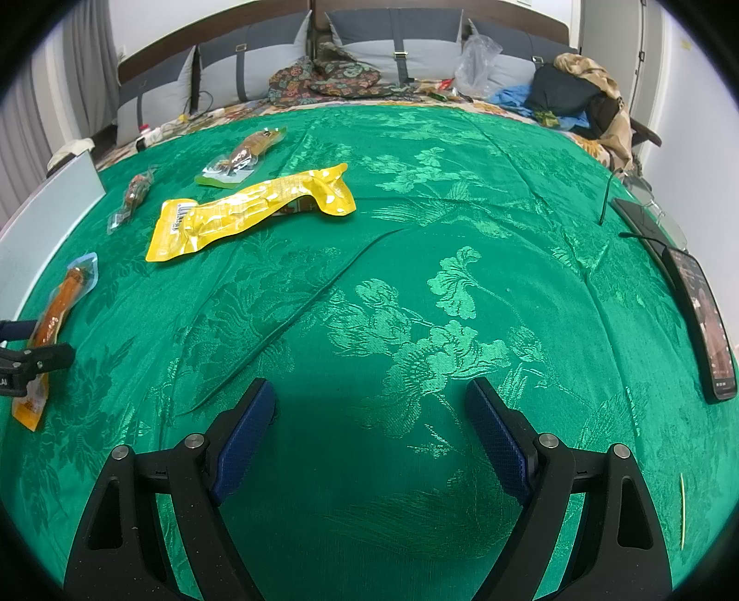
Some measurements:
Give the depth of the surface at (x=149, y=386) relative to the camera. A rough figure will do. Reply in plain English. The picture puts the surface at (x=149, y=386) at a depth of 12cm.
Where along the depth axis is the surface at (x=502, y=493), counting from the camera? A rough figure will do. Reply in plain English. As far as I can tell, the surface at (x=502, y=493) is 9cm from the camera.
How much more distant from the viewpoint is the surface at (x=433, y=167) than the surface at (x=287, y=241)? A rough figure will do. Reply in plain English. The depth of the surface at (x=433, y=167) exceeds that of the surface at (x=287, y=241) by 6cm.
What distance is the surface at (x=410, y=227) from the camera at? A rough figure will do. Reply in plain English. The picture puts the surface at (x=410, y=227) at a depth of 19cm.
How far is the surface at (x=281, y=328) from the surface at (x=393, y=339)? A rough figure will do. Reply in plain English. The surface at (x=281, y=328) and the surface at (x=393, y=339) sit about 6cm from each other.
